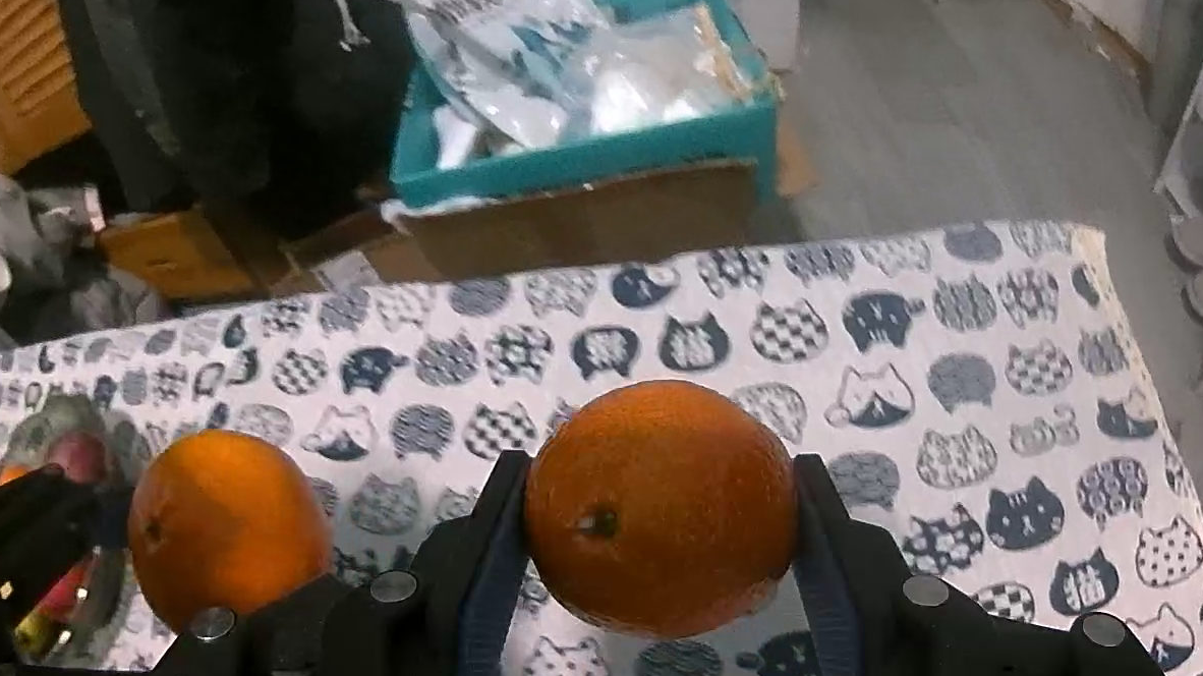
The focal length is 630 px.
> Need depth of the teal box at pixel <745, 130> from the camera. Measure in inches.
21
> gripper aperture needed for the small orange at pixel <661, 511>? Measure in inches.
2
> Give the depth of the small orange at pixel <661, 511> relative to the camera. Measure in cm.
9
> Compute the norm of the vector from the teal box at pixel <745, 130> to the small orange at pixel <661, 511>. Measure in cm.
48
